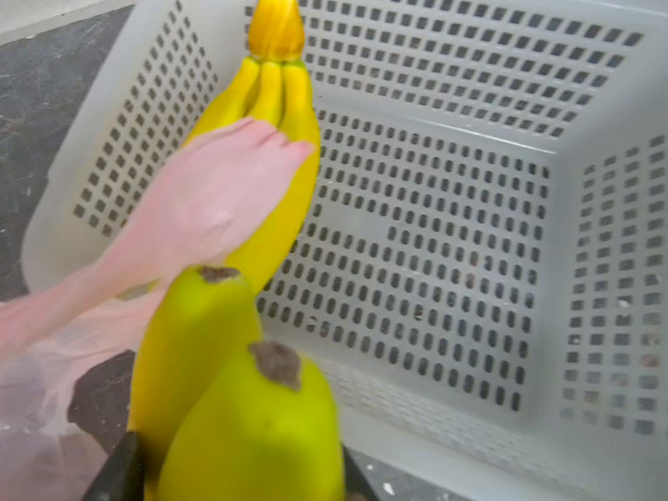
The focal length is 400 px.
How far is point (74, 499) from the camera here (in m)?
0.202

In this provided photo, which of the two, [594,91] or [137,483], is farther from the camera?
[594,91]

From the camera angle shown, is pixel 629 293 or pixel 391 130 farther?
pixel 391 130

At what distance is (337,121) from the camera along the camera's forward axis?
1.107ft

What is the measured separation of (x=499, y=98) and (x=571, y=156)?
2.69 inches

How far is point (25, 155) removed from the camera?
12.03 inches

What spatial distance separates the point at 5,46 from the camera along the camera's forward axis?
33.4 cm

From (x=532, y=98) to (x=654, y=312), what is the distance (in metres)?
0.142

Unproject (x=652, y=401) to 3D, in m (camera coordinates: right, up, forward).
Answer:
(0.162, -0.073, 0.270)

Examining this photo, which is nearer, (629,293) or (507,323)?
(629,293)

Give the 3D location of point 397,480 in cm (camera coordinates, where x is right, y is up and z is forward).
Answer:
(3.5, -13.4, 28.2)

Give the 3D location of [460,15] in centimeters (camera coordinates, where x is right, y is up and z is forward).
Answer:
(7.7, 14.1, 27.7)

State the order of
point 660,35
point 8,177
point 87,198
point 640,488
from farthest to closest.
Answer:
point 8,177 → point 660,35 → point 640,488 → point 87,198

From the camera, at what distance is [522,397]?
1.003 ft

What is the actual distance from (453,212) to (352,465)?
27.3cm

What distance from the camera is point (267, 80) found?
0.240 metres

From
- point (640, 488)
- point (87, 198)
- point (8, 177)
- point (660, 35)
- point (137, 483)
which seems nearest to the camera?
point (137, 483)

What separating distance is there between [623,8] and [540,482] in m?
0.239

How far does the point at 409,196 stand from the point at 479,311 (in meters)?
0.090

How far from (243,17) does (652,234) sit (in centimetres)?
28.9

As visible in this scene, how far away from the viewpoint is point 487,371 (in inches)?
12.12

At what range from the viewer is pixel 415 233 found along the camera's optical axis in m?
0.322

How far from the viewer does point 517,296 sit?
0.322 m
